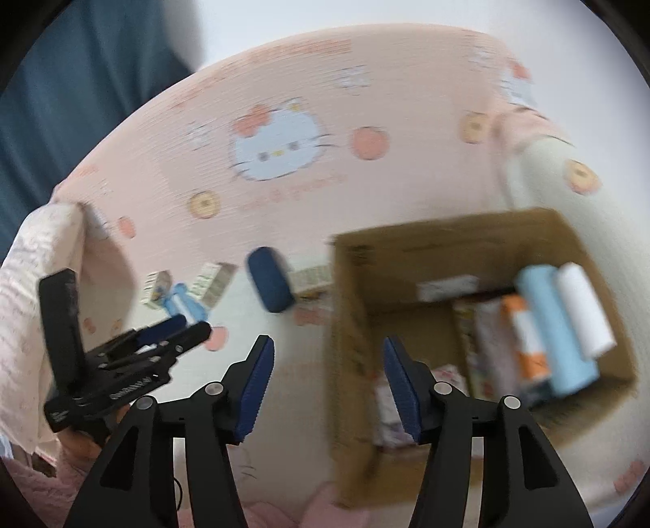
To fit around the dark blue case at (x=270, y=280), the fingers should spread 6.1 centimetres.
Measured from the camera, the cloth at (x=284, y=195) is 47.6 centimetres away.
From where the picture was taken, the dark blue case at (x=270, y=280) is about 47.6 centimetres away.
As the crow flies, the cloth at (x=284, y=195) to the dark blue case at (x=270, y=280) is 17.0 centimetres.
